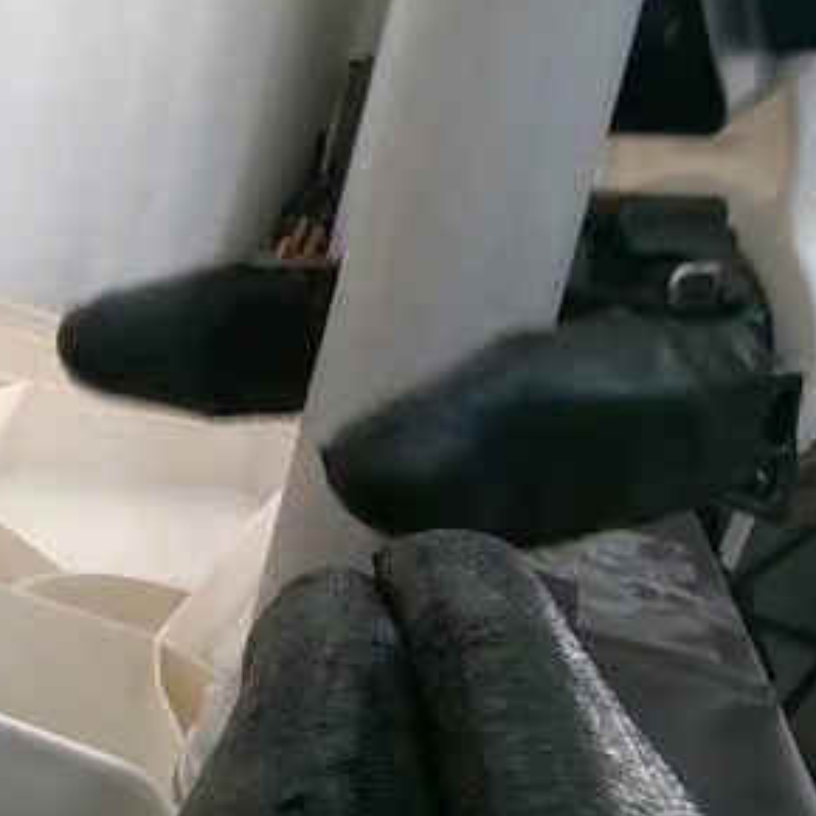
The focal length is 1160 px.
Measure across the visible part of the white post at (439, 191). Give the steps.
True span: about 3.3 cm
Endpoints: (353, 170), (576, 226)
Span in pixels = sqrt((576 - 353)^2 + (226 - 170)^2) = 230 px
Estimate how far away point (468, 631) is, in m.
0.074
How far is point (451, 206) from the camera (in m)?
0.157
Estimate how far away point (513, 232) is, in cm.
15.7
